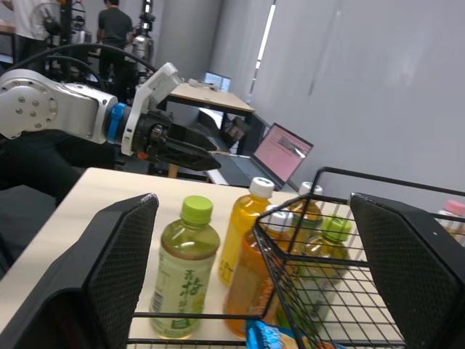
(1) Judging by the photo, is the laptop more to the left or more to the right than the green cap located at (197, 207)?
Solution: right
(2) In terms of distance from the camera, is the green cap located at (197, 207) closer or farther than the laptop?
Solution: closer
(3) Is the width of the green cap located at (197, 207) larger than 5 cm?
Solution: No
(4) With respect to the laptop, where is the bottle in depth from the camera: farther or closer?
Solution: closer
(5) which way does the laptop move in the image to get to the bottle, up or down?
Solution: down
